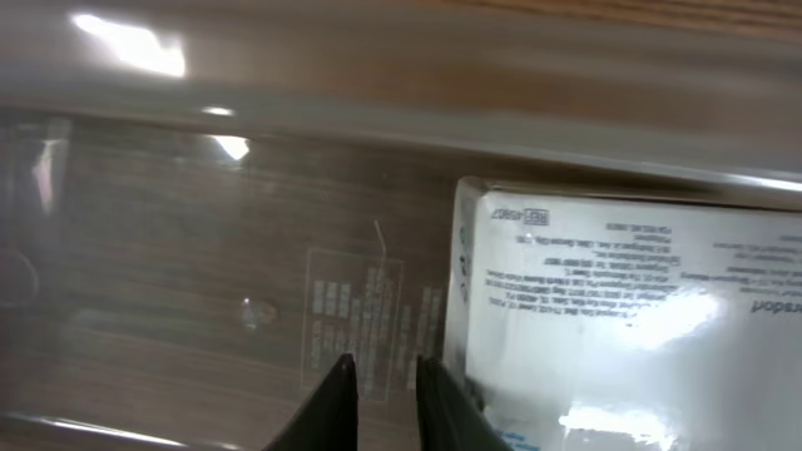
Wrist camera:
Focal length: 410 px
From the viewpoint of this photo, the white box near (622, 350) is 8.1 cm away.
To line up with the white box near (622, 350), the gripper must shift right.
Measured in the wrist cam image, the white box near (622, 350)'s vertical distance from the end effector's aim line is 1.4 cm up.
